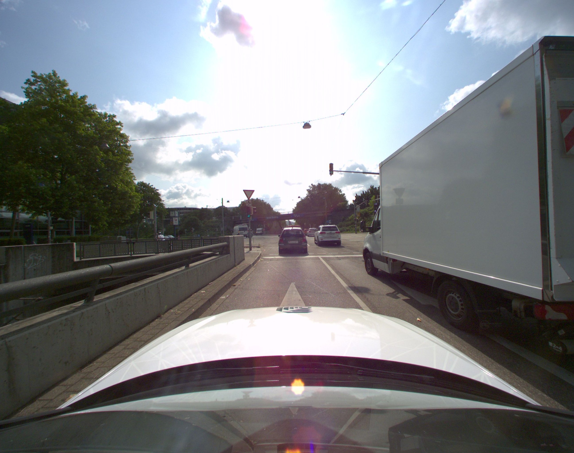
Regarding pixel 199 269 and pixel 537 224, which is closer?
pixel 537 224

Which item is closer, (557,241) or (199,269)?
(557,241)

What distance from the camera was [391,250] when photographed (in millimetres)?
4798

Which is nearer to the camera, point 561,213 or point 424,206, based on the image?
point 561,213

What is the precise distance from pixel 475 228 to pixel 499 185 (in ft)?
1.74

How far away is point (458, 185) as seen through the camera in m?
2.85

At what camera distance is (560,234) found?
2292 millimetres

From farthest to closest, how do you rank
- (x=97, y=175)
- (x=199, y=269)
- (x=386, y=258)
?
(x=97, y=175) > (x=386, y=258) > (x=199, y=269)

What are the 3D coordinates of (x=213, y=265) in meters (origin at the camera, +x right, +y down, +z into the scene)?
(-2.08, 1.06, 5.73)

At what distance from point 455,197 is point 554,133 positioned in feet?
3.41

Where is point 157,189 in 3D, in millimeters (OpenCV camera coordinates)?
(-35741, -9345, 57553)

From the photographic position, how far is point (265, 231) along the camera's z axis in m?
74.5

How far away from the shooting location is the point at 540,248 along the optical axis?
2.30 metres

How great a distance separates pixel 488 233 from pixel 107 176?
30.6m

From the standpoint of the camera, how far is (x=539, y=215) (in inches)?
90.8

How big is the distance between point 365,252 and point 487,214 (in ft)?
16.1

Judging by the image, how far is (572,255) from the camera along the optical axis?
2.23 metres

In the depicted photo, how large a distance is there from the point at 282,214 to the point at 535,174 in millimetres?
73254

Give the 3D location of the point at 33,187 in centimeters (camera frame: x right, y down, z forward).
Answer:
(-2106, -308, 1760)

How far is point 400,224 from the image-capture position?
441 centimetres

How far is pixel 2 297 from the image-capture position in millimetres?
7321

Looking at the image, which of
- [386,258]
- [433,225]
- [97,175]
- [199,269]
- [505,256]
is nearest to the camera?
[505,256]

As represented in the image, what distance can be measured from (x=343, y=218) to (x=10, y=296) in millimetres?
56166
